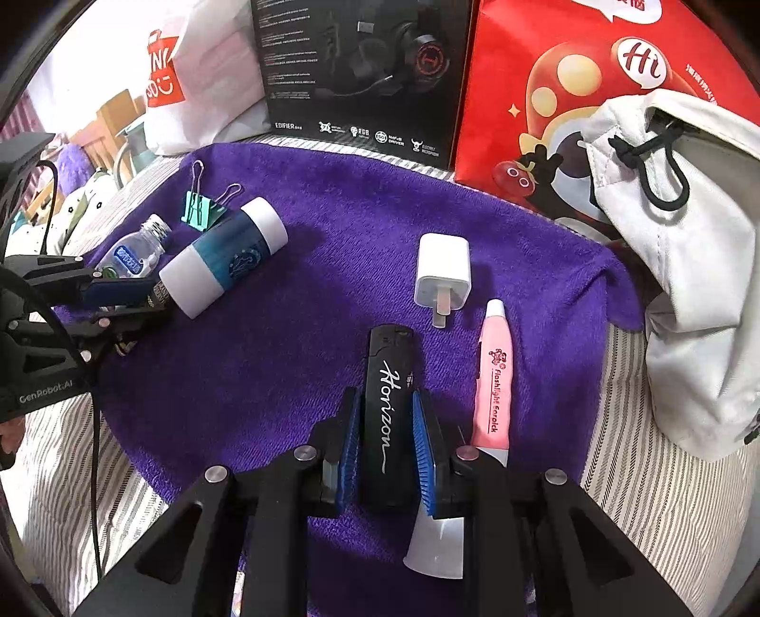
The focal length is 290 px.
**Question:** Okay, and how long is the white charger plug?
(1) 23 millimetres
(2) 47 millimetres
**Answer:** 2

**Question:** Between the purple towel at (332, 213) and the black Horizon lighter at (390, 407), how far is it?
(1) 288 millimetres
(2) 134 millimetres
**Answer:** 2

**Question:** How wide does the white charger plug measure?
(1) 12 millimetres
(2) 26 millimetres
**Answer:** 2

**Question:** So how far away from us is the pink flashlight earpick in this picture?
(1) 63 millimetres
(2) 17 millimetres
(3) 121 millimetres
(4) 33 millimetres
**Answer:** 3

